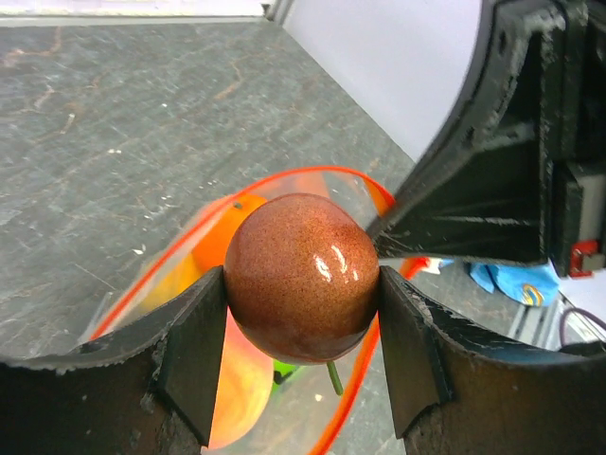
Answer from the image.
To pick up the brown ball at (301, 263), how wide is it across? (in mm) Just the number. 53
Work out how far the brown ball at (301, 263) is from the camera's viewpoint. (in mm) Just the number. 118
